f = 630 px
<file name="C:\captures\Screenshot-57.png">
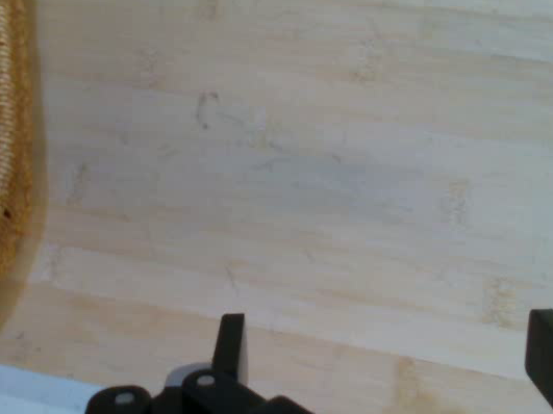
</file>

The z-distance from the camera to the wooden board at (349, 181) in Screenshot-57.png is thirty-four centimetres.
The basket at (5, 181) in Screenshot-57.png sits twenty-nine centimetres from the camera.
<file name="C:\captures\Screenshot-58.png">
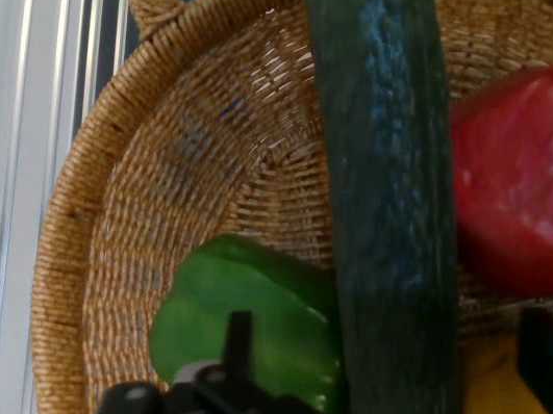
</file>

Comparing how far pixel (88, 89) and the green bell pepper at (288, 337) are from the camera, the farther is pixel (88, 89).
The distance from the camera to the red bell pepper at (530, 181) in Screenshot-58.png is twenty centimetres.
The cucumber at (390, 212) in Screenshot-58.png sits eighteen centimetres from the camera.
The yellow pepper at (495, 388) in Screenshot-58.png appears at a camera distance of twenty-one centimetres.
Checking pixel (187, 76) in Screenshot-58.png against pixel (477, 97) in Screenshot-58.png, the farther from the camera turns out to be pixel (187, 76) in Screenshot-58.png.
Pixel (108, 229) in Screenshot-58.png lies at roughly twenty-eight centimetres from the camera.
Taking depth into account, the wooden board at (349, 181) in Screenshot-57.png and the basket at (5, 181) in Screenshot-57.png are seventeen centimetres apart.
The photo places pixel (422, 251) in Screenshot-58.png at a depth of nineteen centimetres.
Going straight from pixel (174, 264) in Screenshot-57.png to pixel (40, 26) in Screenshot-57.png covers seventeen centimetres.
